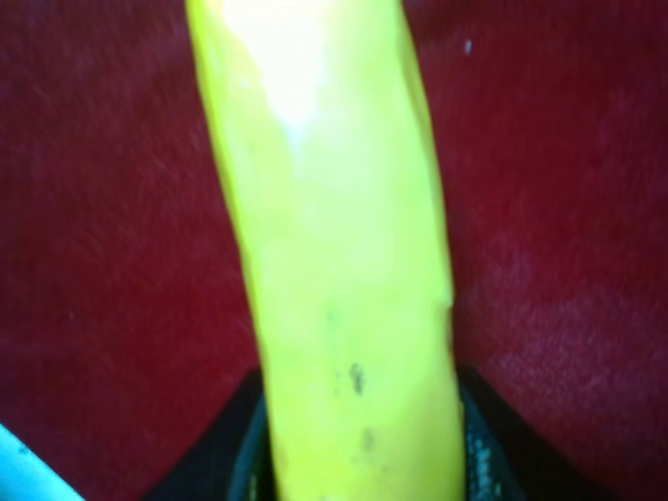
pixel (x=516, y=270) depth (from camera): 8.0 inches
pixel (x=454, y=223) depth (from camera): 7.9 inches
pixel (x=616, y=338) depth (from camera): 8.0 inches
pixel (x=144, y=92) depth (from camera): 8.1 inches
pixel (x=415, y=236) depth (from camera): 3.8 inches
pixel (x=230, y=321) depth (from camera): 8.5 inches
